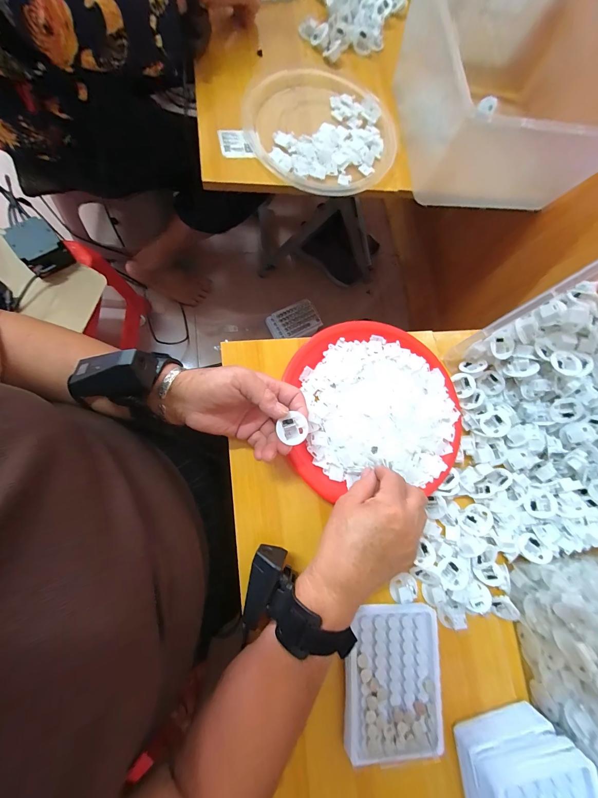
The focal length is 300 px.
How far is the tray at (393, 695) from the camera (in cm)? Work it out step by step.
Opposite edges: (384, 604), (391, 764)
Real size ≈ 16.6 cm
Size in the image = √((391 - 384)² + (764 - 604)²) = 160 px
Distance from the camera = focal length × real size / size in the image = 300 × 16.6 / 160 = 31.1 cm
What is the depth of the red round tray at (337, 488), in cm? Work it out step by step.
Opposite edges: (334, 324), (334, 503)
Real size ≈ 21.8 cm
Size in the image = 503 - 324 = 179 px
Distance from the camera = focal length × real size / size in the image = 300 × 21.8 / 179 = 36.5 cm
